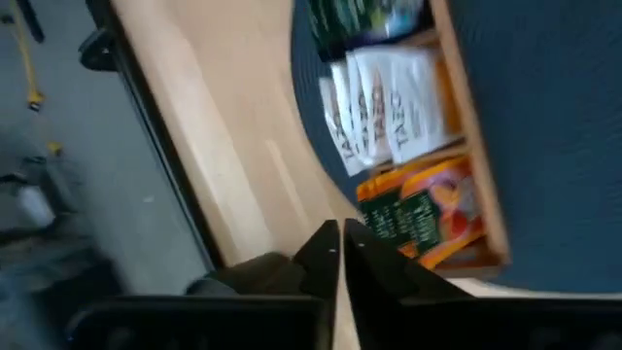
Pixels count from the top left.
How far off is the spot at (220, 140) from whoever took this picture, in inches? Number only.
14.9
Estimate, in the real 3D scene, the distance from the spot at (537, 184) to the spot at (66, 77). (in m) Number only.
2.622
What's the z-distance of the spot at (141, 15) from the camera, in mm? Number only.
393
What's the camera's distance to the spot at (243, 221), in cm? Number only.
39.1
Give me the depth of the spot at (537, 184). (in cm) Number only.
22.8
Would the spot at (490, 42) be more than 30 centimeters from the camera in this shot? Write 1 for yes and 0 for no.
0
